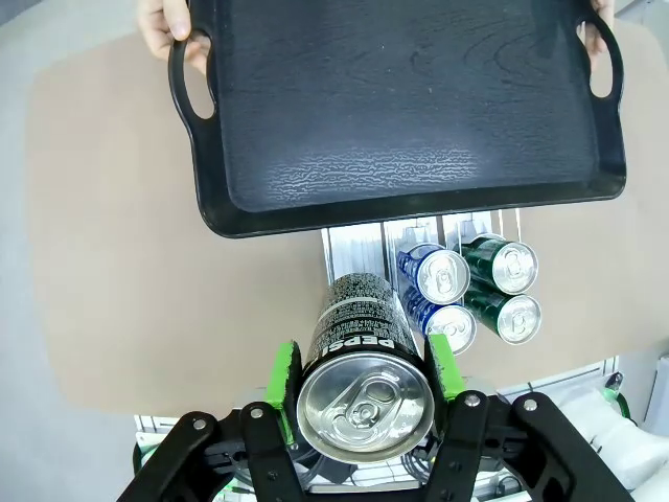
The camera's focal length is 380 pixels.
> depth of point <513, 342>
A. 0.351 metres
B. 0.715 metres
A.
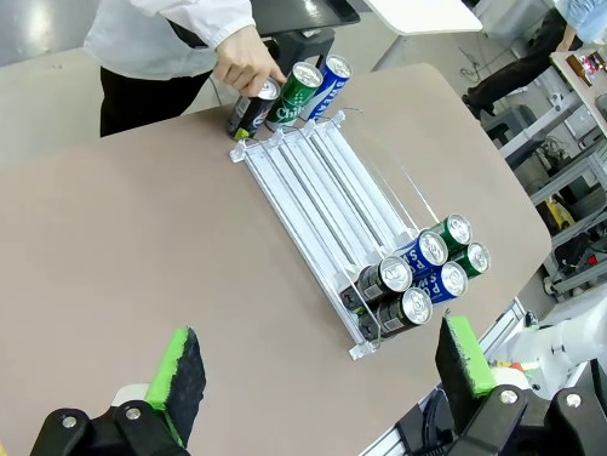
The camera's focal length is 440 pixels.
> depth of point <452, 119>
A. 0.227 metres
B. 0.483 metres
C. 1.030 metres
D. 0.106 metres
C.
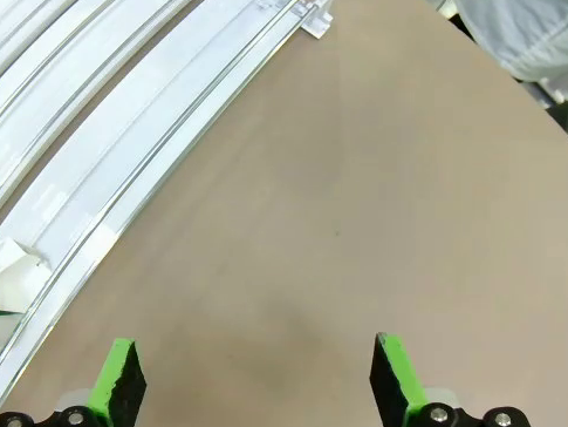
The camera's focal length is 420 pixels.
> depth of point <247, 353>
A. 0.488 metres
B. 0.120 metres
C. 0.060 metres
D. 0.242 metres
D.
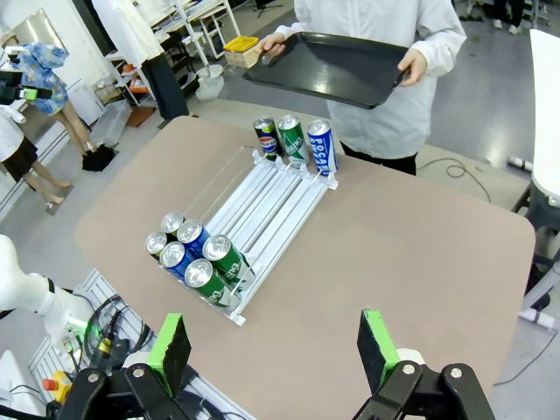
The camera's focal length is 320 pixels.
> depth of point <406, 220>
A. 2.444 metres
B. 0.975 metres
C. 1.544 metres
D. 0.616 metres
D.
